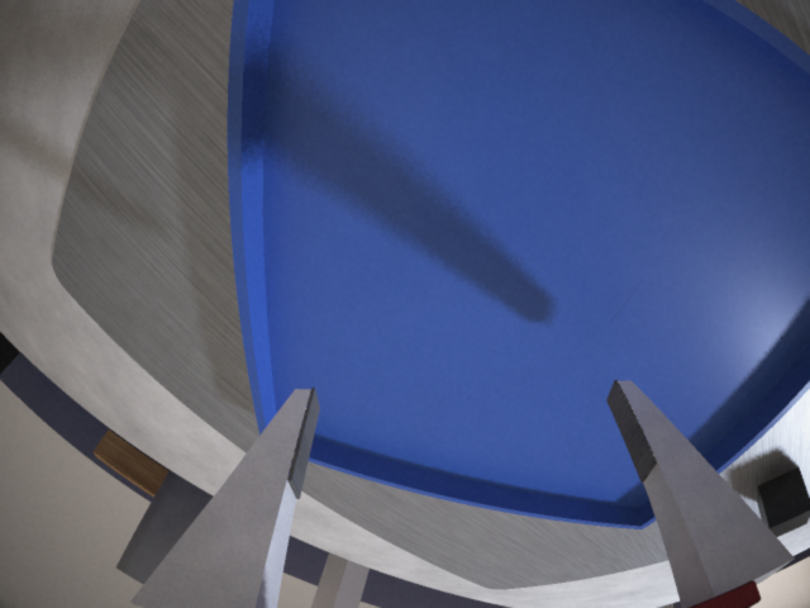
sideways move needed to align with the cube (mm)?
right by 214 millimetres
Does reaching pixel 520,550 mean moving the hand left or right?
right
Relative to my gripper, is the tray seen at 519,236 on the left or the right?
right
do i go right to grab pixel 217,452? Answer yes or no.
no
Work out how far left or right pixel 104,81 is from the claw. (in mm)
left by 134 millimetres
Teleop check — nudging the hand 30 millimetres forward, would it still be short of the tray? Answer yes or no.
no
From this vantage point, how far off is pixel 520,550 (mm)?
about 260 millimetres
